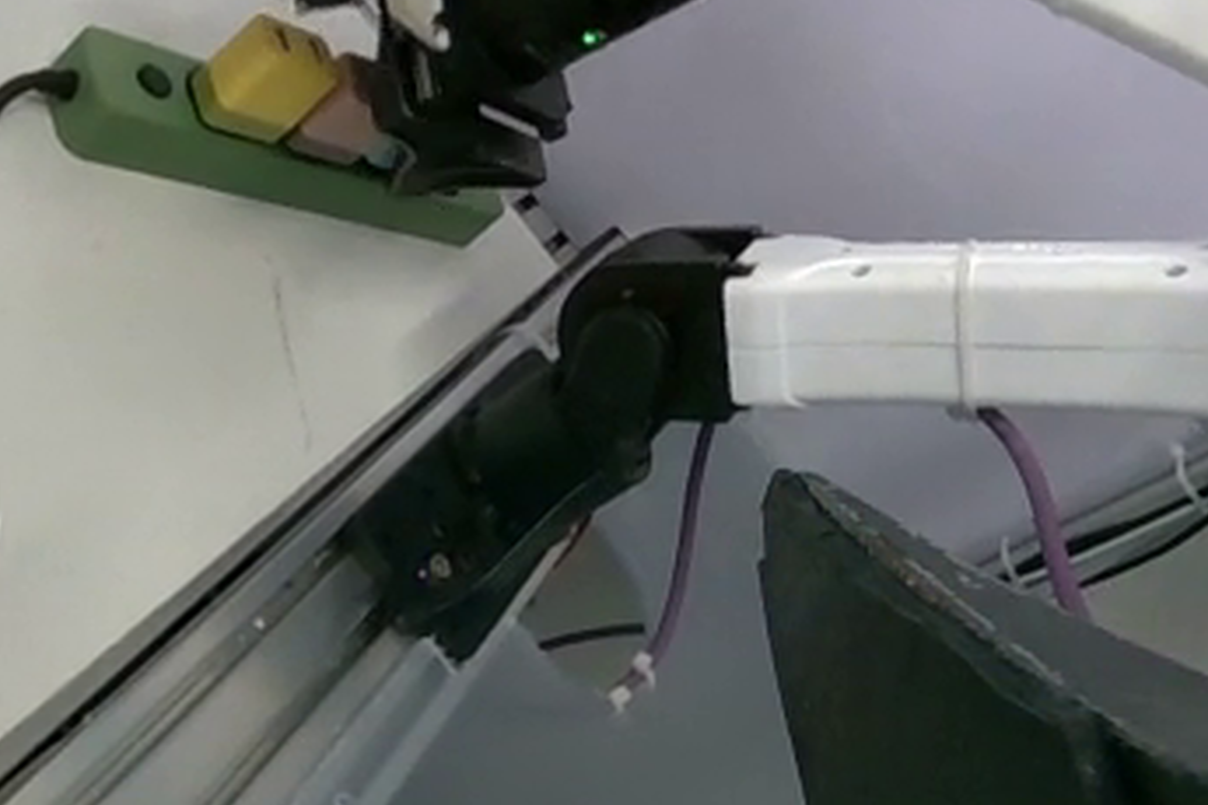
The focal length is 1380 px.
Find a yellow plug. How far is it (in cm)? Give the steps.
Location: (271, 75)
Edges: (217, 128), (314, 32)
Apparent span = √((314 − 217)² + (128 − 32)²) = 136 px
True span ≈ 5.5 cm
Distance from the camera = focal length × true span / apparent span = 1380 × 5.5 / 136 = 55.8 cm
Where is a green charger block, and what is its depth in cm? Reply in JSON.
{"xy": [124, 113], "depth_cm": 52.6}
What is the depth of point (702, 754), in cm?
61.1
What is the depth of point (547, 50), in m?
0.500
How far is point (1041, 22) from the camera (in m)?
0.712
